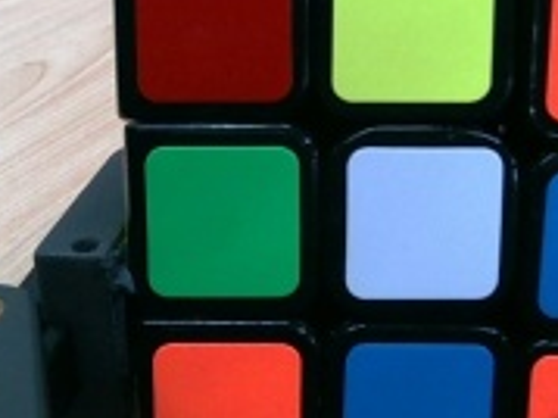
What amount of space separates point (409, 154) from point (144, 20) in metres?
0.031

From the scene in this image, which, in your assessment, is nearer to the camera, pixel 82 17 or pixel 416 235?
pixel 416 235

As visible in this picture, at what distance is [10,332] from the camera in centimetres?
7.0

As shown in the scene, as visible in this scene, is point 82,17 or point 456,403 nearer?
point 456,403

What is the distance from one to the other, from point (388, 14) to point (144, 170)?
3.0 cm

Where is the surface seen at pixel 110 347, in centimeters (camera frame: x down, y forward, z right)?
(1.5, 7.6, -1.8)

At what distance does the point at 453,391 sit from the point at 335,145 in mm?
30

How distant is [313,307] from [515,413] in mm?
26

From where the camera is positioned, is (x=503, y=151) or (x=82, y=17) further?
(x=82, y=17)

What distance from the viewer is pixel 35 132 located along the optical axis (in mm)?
267

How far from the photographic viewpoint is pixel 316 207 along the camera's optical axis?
0.073m

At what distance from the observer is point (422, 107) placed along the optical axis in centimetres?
6.9

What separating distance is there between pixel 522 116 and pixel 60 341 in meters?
0.055

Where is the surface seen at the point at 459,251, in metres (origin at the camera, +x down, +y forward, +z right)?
(0.004, 0.072, 0.019)

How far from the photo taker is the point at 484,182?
70mm

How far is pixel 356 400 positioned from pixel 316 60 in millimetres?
38

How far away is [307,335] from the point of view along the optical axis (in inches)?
2.97

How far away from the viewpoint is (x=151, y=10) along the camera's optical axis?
0.070 meters

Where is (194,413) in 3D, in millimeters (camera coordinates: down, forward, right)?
(23, 79, -9)

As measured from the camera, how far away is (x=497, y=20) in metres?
0.066

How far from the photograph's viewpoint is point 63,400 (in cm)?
7.7
